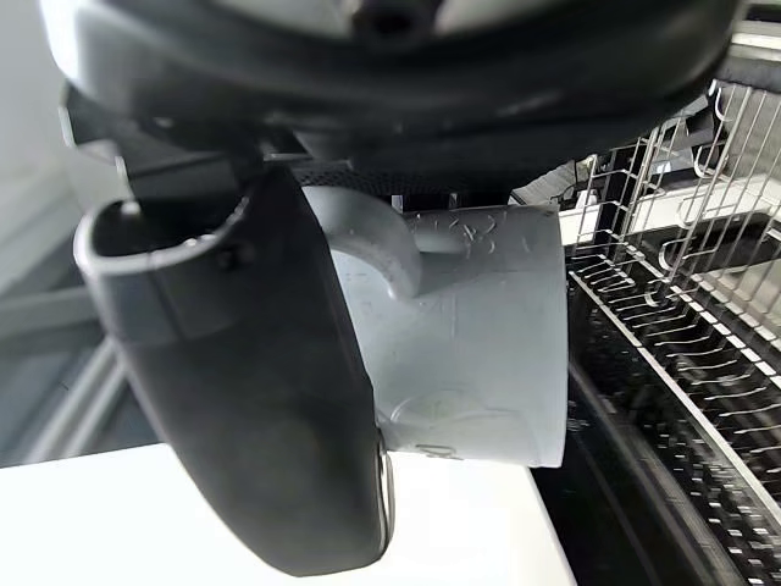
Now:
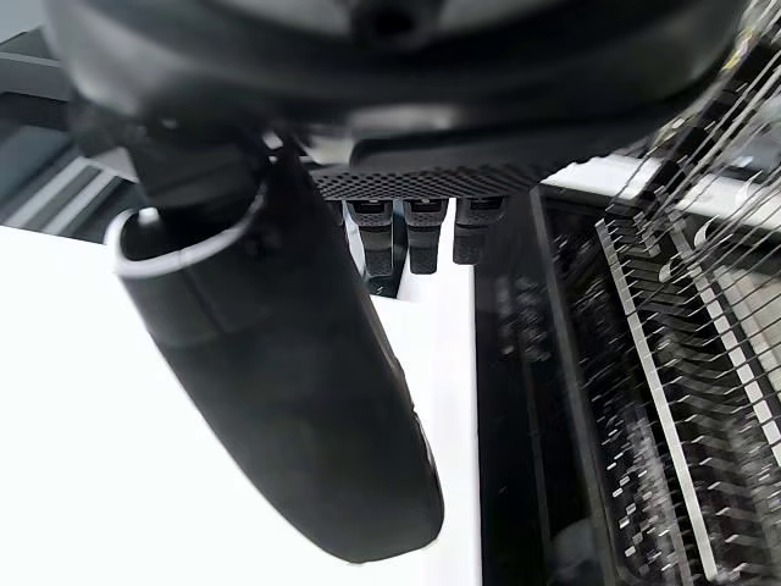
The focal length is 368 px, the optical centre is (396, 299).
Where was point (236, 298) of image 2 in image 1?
on the gripper
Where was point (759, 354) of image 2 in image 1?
[772, 341]
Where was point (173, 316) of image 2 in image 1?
on the gripper
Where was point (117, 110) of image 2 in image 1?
on the gripper
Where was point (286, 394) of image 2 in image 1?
on the gripper
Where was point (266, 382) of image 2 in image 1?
on the gripper
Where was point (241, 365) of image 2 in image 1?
on the gripper
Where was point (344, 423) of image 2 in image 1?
on the gripper
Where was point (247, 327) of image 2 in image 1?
on the gripper
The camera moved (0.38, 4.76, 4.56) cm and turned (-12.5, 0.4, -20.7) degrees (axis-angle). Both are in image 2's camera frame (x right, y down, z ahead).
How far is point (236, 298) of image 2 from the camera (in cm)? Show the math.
Match in image 1: it moves with the camera, so can't triangulate
Depth ≈ 5.2 cm
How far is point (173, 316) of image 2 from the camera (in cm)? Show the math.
Match in image 1: it moves with the camera, so can't triangulate
Depth ≈ 5.1 cm
